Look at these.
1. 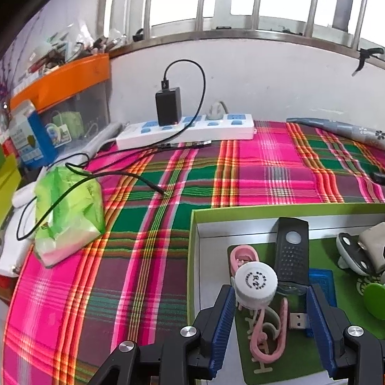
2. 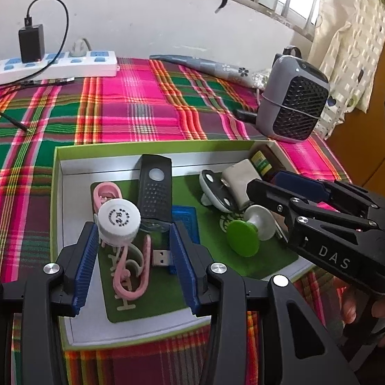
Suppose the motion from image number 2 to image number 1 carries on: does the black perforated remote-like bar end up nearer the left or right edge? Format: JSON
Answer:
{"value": "right"}
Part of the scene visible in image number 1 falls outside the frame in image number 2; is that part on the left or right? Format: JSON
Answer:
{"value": "left"}
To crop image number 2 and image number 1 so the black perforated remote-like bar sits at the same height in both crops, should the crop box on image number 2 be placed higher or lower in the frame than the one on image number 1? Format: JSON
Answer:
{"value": "higher"}
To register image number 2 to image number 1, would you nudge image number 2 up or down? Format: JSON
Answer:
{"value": "down"}
